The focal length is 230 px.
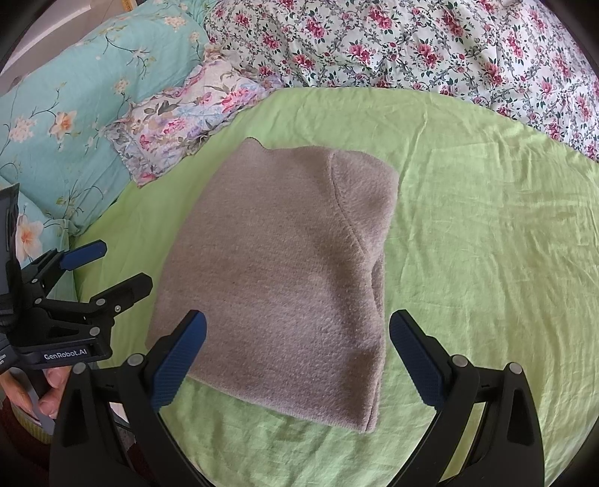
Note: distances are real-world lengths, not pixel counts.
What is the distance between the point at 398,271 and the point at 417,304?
3.9 cm

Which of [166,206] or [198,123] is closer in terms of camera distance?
[166,206]

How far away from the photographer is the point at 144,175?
1.591ft

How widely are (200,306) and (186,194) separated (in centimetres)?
28.4

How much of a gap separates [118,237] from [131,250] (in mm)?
85

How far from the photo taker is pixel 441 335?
168 millimetres

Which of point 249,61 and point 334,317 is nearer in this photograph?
point 334,317

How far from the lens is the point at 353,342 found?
0.150 meters

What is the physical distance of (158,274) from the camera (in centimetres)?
29.4

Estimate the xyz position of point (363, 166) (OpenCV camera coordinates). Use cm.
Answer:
(7.1, -8.6, 22.9)

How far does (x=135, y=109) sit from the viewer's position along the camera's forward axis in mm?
410

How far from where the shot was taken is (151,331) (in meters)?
0.204

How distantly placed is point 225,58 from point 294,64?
23.0 centimetres

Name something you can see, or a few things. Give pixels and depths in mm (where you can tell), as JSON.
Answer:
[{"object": "lime green sheet", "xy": [486, 243], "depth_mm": 202}, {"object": "grey-brown knitted garment", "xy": [285, 269], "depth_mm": 181}, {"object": "turquoise flowered quilt", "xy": [75, 93]}, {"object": "small floral pillow", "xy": [187, 112], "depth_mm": 456}, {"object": "rose-print cover", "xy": [431, 41]}]

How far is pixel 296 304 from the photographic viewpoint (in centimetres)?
17.0

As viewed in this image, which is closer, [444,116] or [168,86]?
[444,116]

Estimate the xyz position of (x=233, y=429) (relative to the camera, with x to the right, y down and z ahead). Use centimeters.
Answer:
(-5.7, 16.5, 15.7)

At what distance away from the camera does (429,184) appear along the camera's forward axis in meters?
0.264
